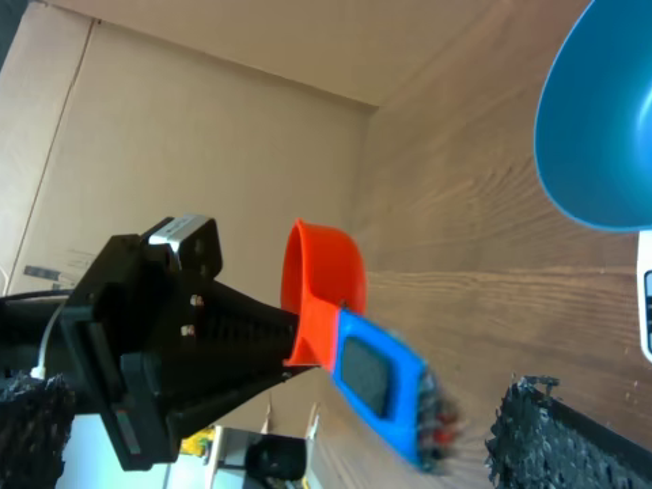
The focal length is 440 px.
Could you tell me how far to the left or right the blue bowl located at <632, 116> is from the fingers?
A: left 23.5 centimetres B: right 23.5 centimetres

B: right 23.5 centimetres

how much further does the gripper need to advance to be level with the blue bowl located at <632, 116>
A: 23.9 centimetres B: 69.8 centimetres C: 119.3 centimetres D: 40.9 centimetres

A: 23.9 centimetres

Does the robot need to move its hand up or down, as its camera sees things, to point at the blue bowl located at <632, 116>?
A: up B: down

A: up

